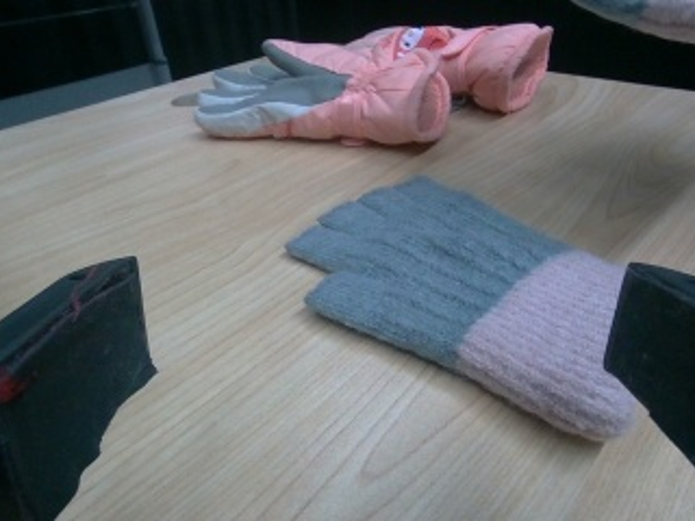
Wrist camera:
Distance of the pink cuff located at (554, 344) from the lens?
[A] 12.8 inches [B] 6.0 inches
[B]

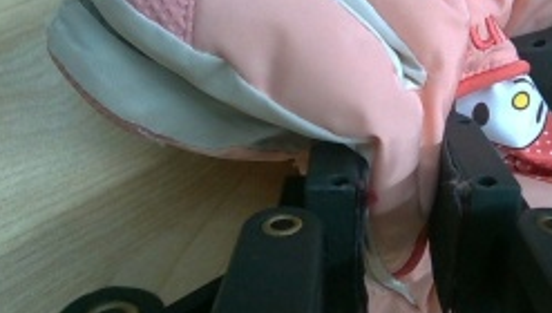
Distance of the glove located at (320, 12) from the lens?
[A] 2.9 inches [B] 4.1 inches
[A]

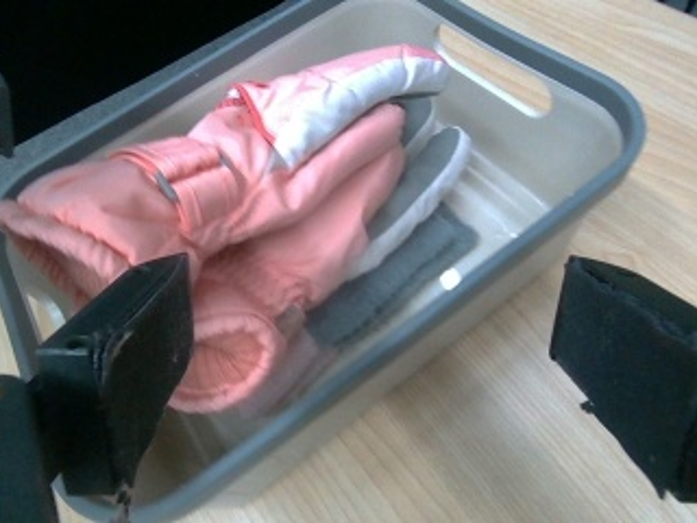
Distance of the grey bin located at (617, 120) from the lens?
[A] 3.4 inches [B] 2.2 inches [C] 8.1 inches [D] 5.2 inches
[C]

